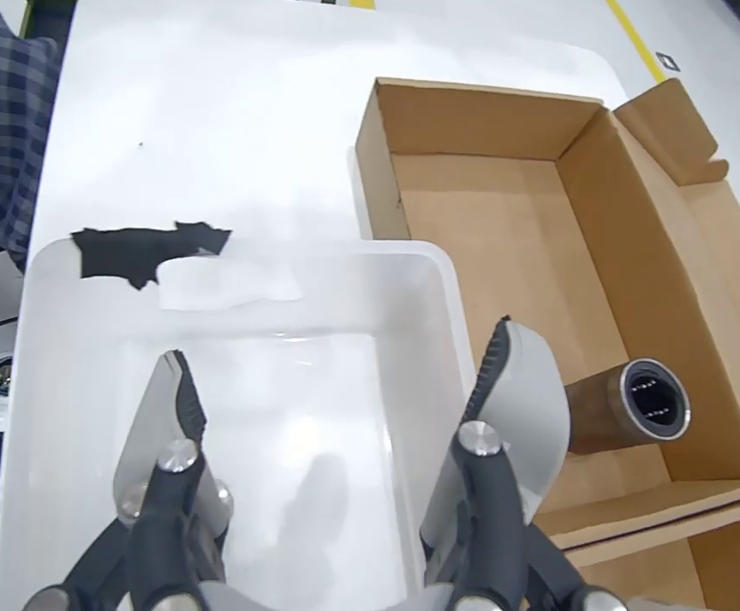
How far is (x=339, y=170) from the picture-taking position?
0.359 meters

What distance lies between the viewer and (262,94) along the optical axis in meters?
0.375

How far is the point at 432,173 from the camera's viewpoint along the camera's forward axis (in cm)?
37.9

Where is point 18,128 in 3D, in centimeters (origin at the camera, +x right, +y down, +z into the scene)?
(-29.1, -14.8, 32.3)

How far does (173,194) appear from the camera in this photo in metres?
0.309

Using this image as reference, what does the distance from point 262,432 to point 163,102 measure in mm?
287

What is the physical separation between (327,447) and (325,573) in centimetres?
7.4

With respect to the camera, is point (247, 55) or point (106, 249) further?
point (247, 55)

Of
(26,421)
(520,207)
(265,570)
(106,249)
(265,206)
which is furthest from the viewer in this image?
(520,207)

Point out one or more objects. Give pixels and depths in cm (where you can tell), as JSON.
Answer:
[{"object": "dark hollow metal cylinder", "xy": [625, 408], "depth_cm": 24.2}, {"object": "clear plastic tray", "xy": [319, 408]}, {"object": "white table", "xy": [198, 98], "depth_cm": 35.5}]

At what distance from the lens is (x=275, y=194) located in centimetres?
33.2

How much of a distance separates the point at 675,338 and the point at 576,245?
0.116 m

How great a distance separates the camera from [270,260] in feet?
0.667

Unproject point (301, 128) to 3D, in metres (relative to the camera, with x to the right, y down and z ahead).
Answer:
(-0.063, -0.153, 0.369)

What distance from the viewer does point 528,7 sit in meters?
1.913

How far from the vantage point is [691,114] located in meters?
0.397

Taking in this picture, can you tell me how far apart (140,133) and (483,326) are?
1.021 feet

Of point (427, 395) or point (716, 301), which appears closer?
point (427, 395)
